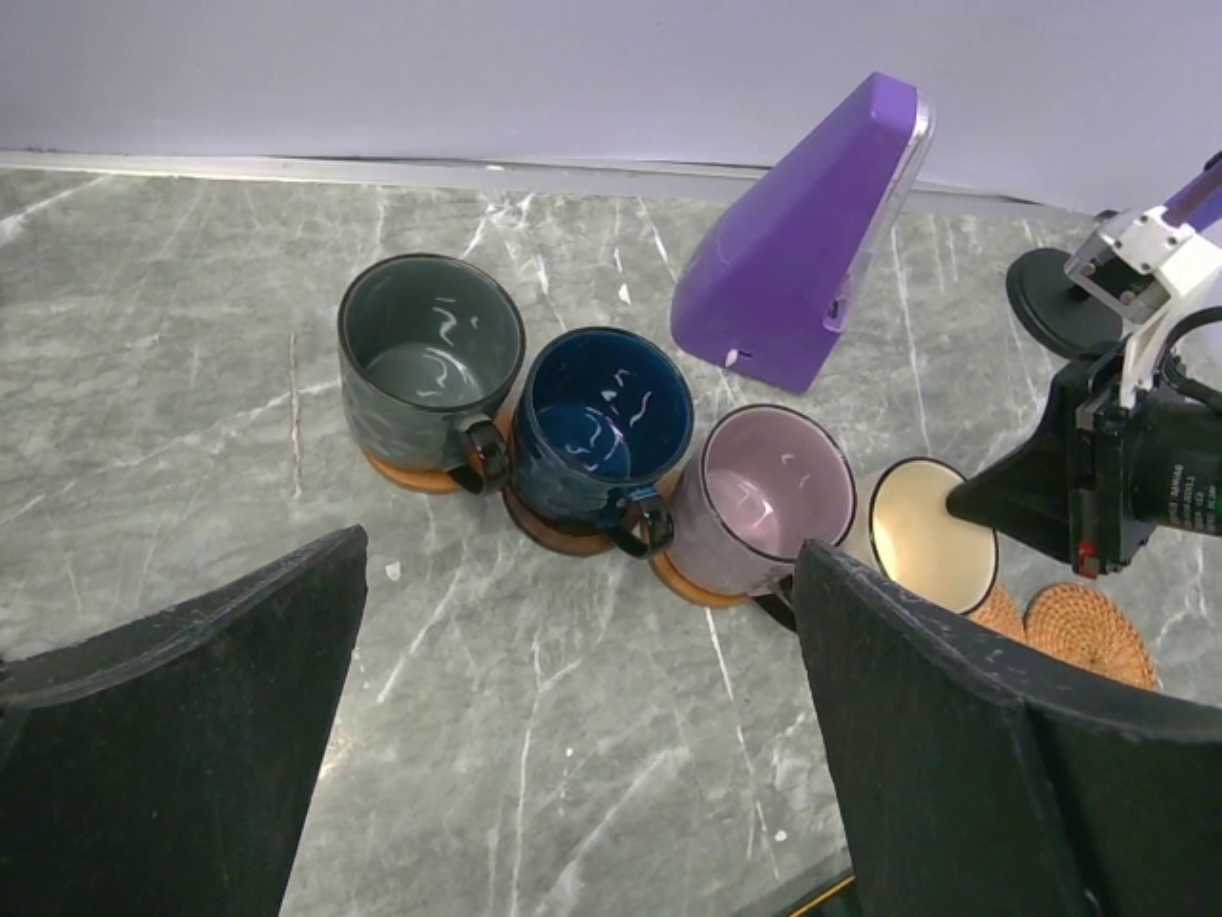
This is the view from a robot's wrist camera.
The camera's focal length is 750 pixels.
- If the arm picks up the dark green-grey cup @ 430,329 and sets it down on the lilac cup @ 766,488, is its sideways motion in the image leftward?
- No
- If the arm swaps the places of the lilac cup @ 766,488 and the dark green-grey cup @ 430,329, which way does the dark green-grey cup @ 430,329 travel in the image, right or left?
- Right
